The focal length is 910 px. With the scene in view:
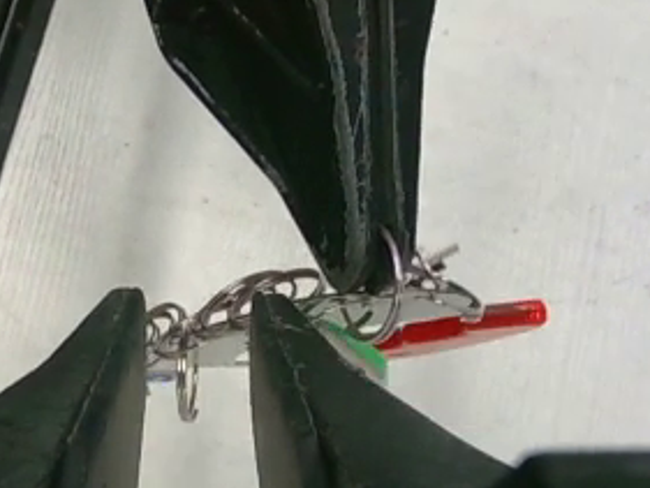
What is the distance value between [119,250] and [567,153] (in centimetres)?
24.6

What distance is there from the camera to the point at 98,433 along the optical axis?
0.291 ft

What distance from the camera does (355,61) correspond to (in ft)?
0.538

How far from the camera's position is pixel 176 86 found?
1.578 feet

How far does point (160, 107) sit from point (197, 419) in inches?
6.43

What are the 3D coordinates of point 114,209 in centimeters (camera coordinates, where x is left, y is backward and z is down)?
(10.9, -46.4, -1.8)

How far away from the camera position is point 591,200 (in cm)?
50.6

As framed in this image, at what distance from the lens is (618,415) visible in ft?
1.594

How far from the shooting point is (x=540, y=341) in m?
0.487

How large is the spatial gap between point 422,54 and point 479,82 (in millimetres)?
348

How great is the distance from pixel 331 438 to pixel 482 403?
40.1 cm

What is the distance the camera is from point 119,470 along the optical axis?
4.30 inches

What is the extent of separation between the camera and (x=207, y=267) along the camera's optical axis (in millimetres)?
466

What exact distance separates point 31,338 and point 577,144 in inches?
12.08

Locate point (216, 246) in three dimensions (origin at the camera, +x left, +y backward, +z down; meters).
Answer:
(0.057, -0.469, 0.001)

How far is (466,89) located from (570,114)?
5.9 centimetres

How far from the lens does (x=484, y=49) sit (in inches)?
20.21

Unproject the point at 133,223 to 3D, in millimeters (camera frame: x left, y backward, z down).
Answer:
(99, -464, -11)
